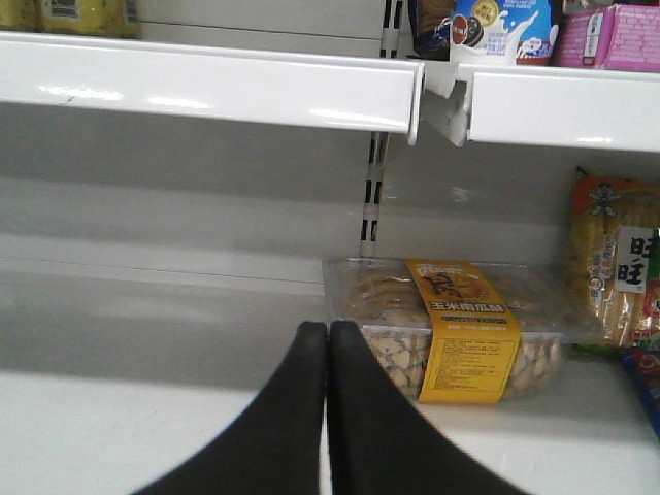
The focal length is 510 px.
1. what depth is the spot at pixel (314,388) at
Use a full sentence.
Measured from the camera, the spot at pixel (314,388) is 8.7 cm away.
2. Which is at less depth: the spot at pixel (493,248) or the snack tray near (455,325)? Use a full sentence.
When the spot at pixel (493,248) and the snack tray near (455,325) are compared by distance to the camera, the closer is the snack tray near (455,325).
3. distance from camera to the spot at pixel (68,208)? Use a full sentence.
The spot at pixel (68,208) appears at a camera distance of 64.1 cm.
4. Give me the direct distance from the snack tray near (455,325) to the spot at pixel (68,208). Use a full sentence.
In the real scene, the snack tray near (455,325) and the spot at pixel (68,208) are separated by 49.2 cm, point to point.
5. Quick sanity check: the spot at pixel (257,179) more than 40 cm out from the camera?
Yes.
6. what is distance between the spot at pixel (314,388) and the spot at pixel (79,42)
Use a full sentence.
Measured in 3D, the distance from the spot at pixel (314,388) to the spot at pixel (79,42) is 22.0 cm.
